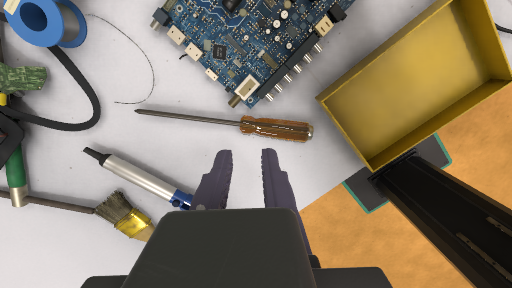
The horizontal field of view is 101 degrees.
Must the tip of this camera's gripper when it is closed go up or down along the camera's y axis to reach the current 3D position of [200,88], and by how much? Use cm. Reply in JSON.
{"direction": "up", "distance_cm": 7.2}

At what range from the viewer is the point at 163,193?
259 mm

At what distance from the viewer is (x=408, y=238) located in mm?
1320

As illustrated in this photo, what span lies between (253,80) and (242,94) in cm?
1.8

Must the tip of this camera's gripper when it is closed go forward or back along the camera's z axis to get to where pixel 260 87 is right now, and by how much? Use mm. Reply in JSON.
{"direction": "forward", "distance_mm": 54}

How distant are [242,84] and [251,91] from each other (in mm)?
12

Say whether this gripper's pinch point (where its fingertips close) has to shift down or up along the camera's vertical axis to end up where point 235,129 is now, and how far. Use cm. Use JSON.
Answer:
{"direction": "up", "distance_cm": 2.9}

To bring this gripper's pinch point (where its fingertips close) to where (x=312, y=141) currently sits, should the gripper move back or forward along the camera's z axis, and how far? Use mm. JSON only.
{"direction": "forward", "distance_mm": 90}

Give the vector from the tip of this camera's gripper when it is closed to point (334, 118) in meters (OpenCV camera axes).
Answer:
(0.090, -0.038, 0.055)

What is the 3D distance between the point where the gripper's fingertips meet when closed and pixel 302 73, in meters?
0.12

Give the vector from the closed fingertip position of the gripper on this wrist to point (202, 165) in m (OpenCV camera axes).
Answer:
(-0.060, 0.016, 0.099)

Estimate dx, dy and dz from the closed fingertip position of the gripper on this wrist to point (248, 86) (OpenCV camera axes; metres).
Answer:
(-0.001, -0.070, 0.049)

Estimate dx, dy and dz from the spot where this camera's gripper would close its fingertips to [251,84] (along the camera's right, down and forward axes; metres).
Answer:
(0.002, -0.072, 0.048)

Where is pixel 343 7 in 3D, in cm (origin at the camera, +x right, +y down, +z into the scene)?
(8.3, -13.0, 20.1)

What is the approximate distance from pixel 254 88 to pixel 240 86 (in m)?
0.01

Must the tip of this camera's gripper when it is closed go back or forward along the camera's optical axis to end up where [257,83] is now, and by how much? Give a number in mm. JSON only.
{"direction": "forward", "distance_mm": 48}

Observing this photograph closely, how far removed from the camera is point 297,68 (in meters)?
0.21

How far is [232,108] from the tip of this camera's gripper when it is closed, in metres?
0.09

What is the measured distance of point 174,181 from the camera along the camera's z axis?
274 millimetres

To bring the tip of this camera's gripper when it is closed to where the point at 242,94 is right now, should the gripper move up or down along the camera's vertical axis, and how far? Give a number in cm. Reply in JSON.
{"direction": "up", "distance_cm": 6.3}
